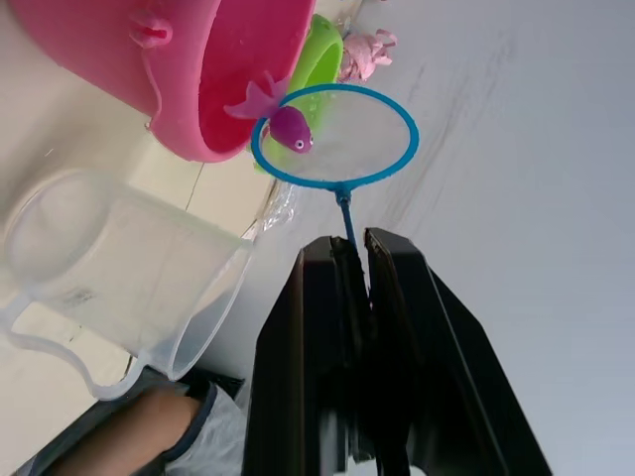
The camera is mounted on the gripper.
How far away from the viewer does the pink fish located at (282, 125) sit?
around 18.4cm
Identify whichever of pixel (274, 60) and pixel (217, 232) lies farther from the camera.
pixel (217, 232)
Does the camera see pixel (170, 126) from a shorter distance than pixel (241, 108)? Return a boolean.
true
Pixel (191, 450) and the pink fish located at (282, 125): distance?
around 84.3cm
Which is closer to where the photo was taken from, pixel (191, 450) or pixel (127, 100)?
pixel (127, 100)
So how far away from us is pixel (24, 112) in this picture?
around 19.8cm
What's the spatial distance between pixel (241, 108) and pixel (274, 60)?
around 3.5cm
